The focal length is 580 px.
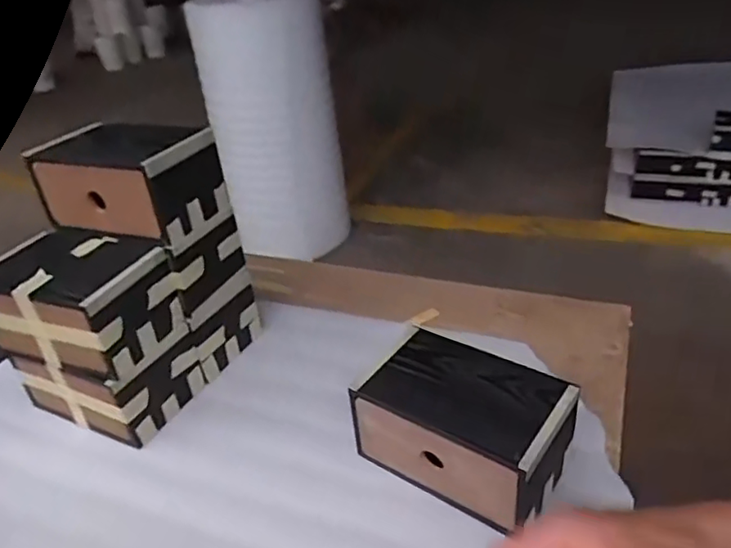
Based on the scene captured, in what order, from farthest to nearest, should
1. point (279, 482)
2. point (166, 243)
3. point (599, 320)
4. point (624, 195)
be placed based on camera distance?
point (624, 195), point (599, 320), point (166, 243), point (279, 482)

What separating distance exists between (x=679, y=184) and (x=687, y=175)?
0.136ft

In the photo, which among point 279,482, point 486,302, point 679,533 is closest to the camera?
point 679,533

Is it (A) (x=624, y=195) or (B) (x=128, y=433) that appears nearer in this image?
(B) (x=128, y=433)

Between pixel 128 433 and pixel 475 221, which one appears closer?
pixel 128 433

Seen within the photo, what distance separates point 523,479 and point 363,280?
0.543 m

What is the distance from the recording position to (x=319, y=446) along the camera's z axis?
0.712 metres

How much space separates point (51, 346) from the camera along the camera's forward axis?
0.711m

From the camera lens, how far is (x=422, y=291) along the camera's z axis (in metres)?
1.010

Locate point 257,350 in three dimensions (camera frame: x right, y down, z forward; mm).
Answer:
(-164, 115, 881)

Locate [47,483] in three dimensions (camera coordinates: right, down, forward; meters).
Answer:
(-0.387, 0.255, 0.708)

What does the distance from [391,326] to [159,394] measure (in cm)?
35.2

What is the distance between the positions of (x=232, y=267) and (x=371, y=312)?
0.315 metres

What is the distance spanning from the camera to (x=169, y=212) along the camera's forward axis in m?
0.745

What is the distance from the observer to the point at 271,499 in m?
0.655

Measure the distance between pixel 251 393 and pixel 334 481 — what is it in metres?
0.197

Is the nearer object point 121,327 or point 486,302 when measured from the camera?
point 121,327

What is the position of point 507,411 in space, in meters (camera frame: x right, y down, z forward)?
(0.151, 0.146, 0.621)

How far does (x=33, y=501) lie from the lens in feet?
2.255

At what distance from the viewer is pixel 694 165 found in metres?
2.086

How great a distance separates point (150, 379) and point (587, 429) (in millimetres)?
557

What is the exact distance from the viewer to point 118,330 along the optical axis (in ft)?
2.250

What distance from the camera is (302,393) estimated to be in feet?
2.590
